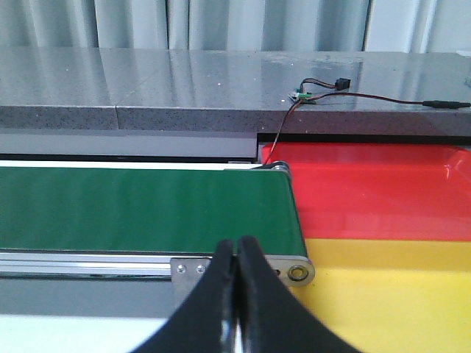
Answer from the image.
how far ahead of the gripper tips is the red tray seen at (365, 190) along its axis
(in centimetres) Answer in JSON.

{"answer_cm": 37.5}

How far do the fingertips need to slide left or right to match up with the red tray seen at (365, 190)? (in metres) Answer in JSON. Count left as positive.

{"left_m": -0.189}

